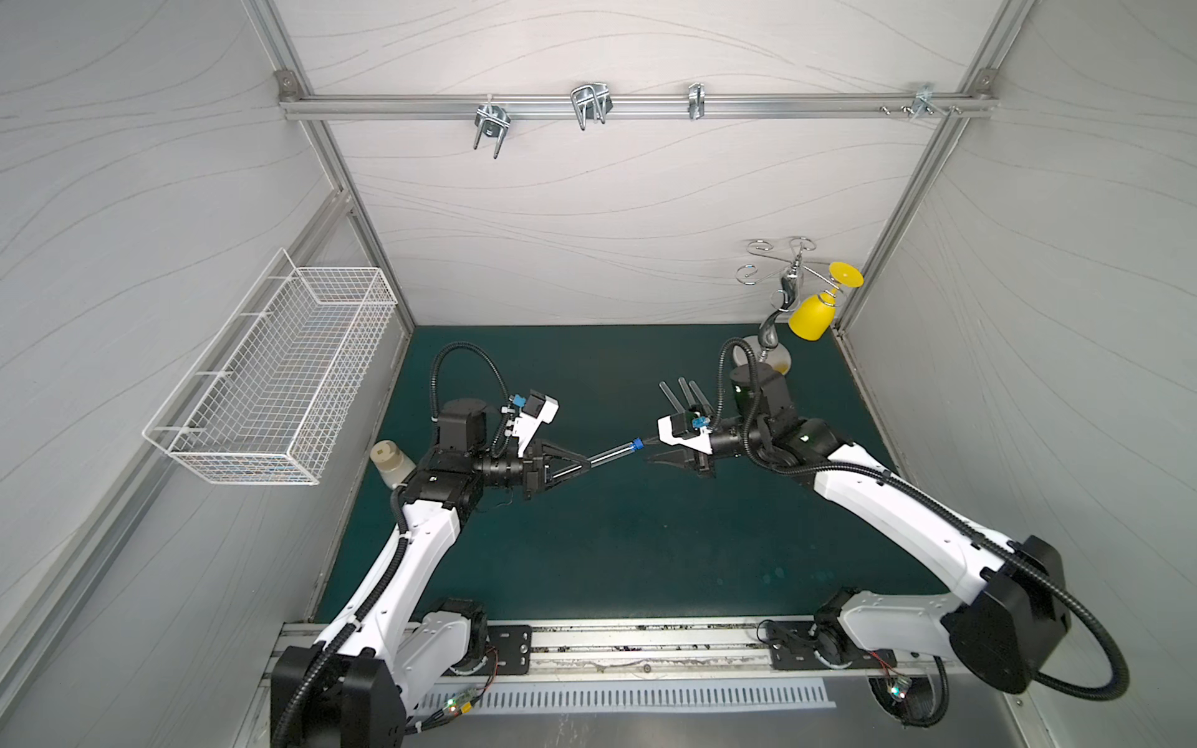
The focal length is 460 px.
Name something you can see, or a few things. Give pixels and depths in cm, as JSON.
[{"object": "white wire basket", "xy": [255, 403], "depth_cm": 67.7}, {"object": "white slotted cable duct", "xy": [444, 699], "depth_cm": 69.9}, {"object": "aluminium crossbar rail", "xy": [289, 105], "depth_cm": 77.8}, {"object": "aluminium base rail", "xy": [567, 654], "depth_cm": 75.9}]
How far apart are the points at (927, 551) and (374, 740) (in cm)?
54.4
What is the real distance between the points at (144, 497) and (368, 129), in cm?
70.3
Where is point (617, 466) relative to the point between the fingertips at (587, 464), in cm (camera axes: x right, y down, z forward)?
4.6, 0.4, 0.4
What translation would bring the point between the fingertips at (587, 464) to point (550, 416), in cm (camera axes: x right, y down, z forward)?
-5.2, -7.7, -3.6
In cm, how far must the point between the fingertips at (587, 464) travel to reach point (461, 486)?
19.6
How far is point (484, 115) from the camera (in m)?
0.794
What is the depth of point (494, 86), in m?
0.802
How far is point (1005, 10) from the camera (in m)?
0.739
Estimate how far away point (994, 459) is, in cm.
78.4
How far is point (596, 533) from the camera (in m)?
0.877
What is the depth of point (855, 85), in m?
0.825
